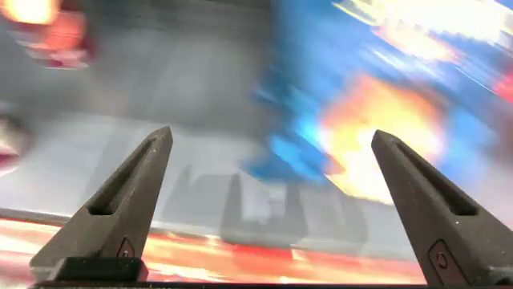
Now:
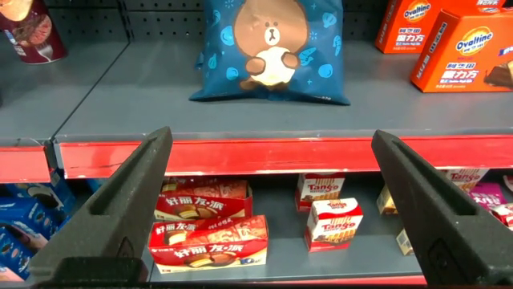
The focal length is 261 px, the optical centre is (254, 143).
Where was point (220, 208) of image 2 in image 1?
hidden
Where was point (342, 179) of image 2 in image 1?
hidden
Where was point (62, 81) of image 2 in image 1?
[93, 105]
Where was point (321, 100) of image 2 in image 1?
hidden
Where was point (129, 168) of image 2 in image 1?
on the gripper
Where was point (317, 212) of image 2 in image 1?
hidden
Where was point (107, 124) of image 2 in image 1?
hidden
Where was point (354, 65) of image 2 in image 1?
hidden
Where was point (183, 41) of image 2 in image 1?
[235, 43]
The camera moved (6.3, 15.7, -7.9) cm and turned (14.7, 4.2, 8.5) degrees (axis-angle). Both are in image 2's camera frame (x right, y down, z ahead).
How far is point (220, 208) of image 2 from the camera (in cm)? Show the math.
Match in image 1: hidden, so can't triangulate
Depth by eye ≈ 61.9 cm
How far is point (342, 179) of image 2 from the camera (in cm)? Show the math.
Match in image 1: hidden, so can't triangulate
Depth by eye ≈ 63.4 cm
